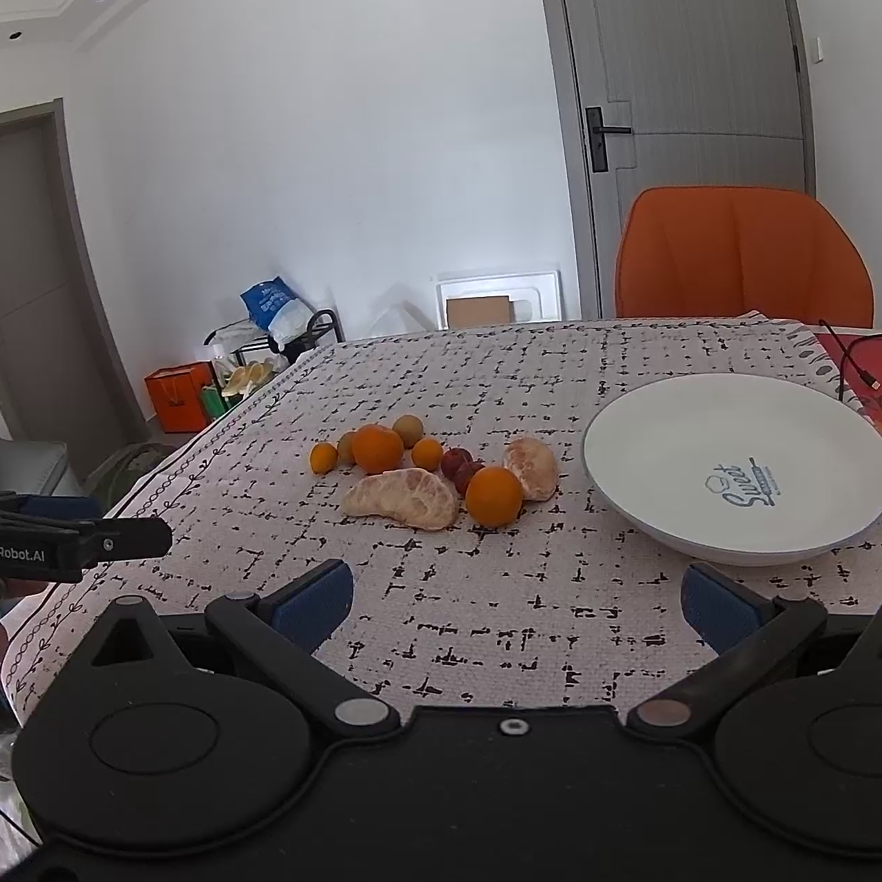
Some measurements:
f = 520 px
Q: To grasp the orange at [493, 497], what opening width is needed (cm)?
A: 3.6 cm
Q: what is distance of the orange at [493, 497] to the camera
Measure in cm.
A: I'd say 31.4 cm.
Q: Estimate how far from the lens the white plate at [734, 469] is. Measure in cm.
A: About 33.2 cm.
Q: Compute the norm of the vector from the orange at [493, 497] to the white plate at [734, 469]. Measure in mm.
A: Roughly 166 mm.
